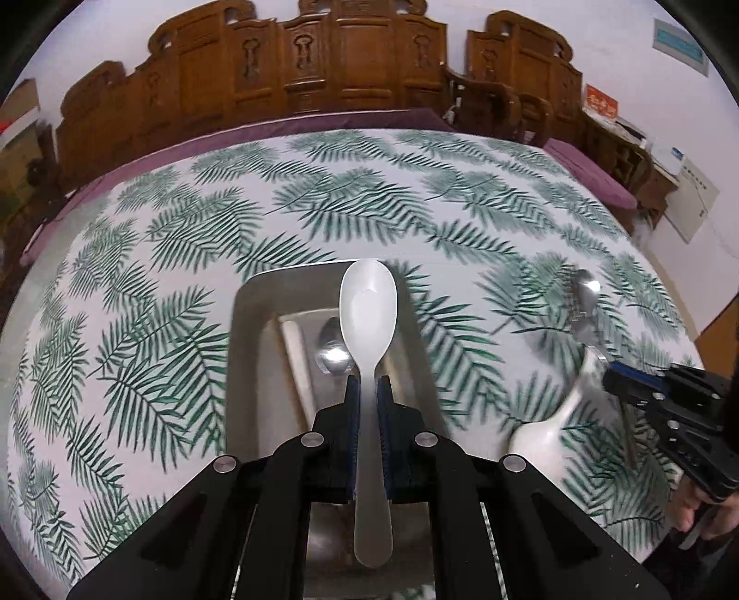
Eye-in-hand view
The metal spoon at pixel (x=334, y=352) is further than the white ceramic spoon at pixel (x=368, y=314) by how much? 5.2 centimeters
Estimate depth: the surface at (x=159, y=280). 26.5 centimeters
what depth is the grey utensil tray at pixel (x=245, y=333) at 19.4 centimeters
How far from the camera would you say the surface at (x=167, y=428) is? 17.5 centimeters
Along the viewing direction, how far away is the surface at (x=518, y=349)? 22.7 centimeters
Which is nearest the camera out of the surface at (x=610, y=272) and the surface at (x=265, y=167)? the surface at (x=610, y=272)
